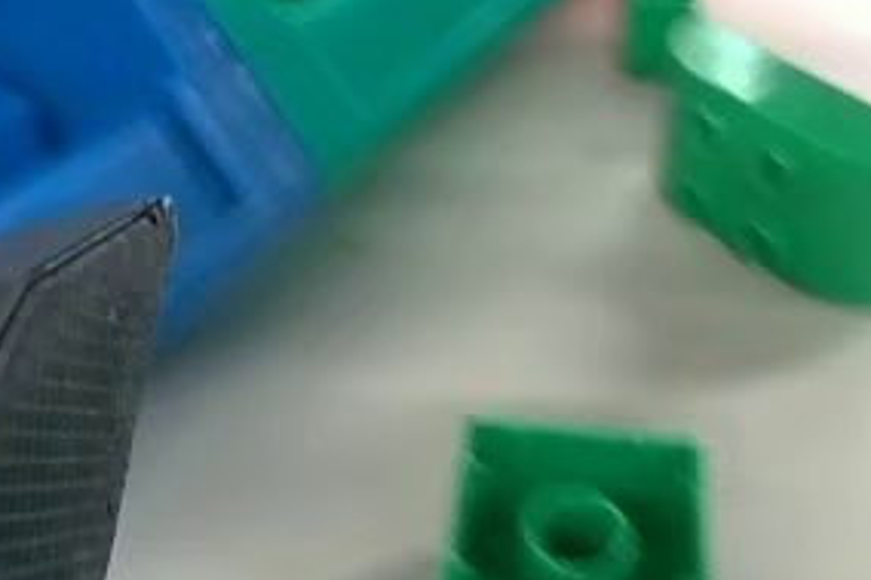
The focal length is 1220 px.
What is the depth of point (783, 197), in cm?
21.5
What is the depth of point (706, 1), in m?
0.320
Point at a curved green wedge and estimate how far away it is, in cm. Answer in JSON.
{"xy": [808, 167], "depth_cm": 20.9}
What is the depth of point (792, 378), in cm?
20.3
